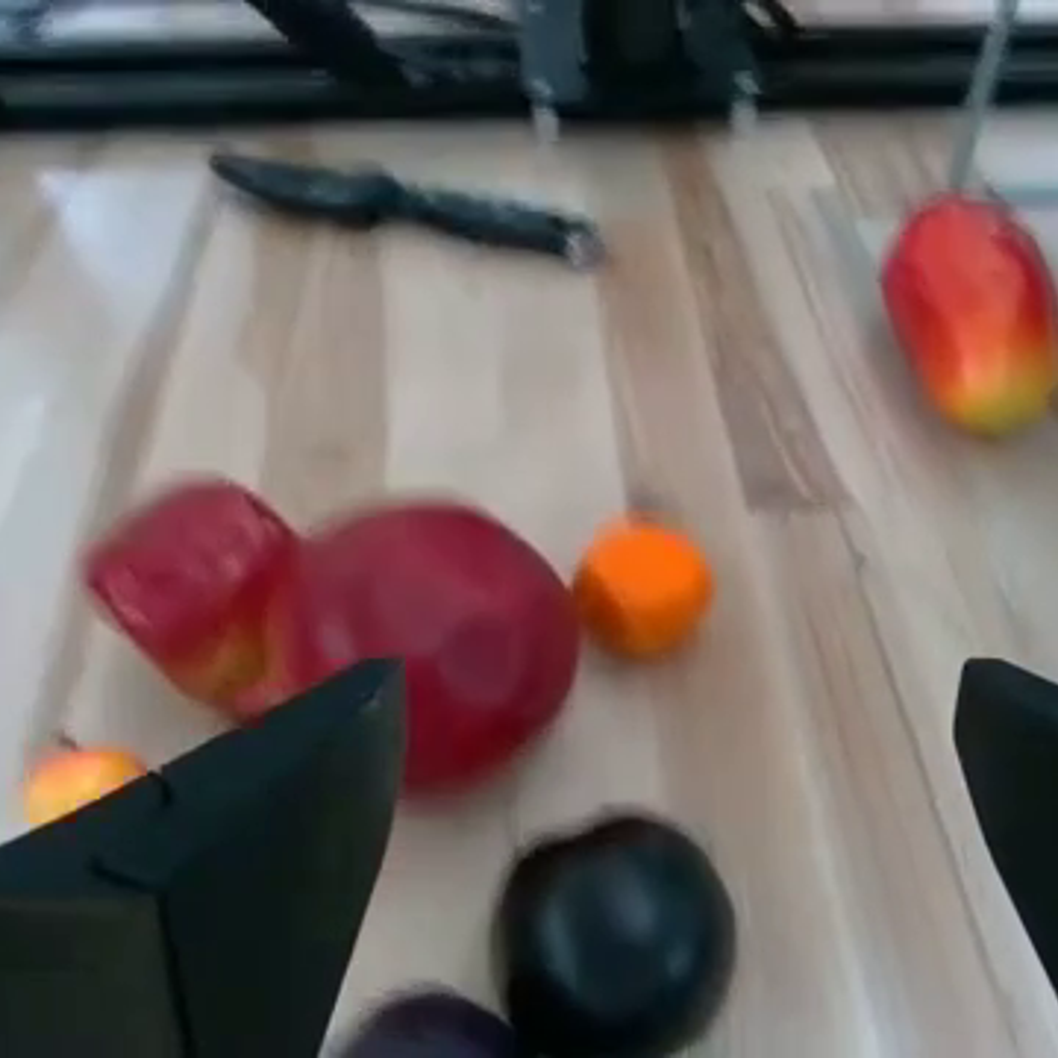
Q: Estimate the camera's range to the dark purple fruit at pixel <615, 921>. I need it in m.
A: 0.207
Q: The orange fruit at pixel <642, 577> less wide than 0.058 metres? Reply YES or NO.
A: YES
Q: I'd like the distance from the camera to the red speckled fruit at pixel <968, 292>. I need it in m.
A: 0.351
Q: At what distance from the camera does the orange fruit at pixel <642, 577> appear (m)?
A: 0.286
